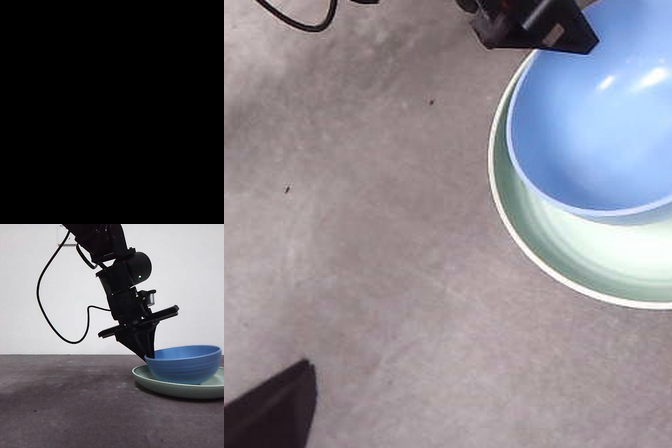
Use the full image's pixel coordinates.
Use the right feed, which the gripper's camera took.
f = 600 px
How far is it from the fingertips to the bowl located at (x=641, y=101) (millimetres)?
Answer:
277 mm
